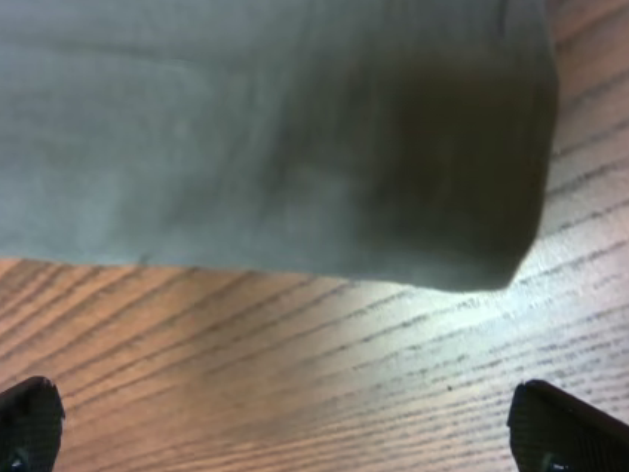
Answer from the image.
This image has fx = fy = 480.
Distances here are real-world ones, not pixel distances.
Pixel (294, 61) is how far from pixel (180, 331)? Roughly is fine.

0.09 meters

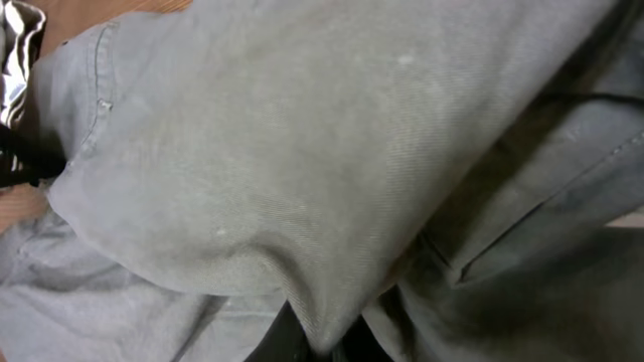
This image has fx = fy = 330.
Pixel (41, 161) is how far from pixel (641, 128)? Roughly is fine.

0.42 meters

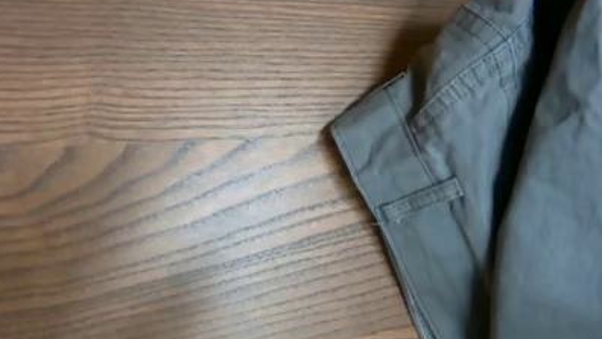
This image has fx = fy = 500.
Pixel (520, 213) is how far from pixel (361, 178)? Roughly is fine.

0.08 meters

